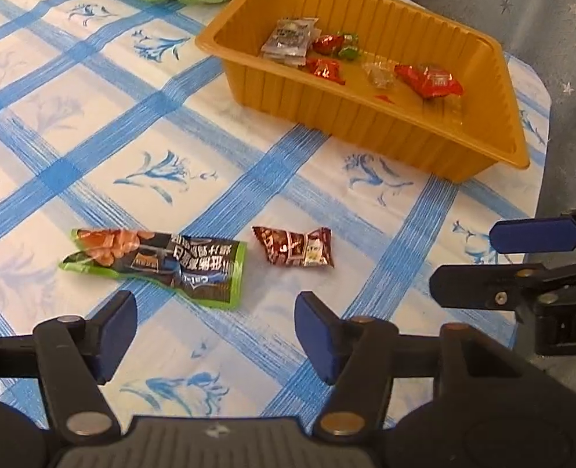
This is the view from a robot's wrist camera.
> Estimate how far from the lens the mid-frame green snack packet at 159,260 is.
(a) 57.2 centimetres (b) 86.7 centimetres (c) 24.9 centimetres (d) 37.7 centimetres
c
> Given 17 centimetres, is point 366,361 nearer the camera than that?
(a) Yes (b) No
a
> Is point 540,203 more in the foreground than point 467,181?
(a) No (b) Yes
a
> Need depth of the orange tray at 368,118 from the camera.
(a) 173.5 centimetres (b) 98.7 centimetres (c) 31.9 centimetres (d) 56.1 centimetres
c
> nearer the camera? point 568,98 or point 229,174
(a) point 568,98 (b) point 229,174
b
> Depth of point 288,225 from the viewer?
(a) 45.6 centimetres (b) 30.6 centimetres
b
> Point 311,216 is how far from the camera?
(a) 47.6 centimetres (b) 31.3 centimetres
b
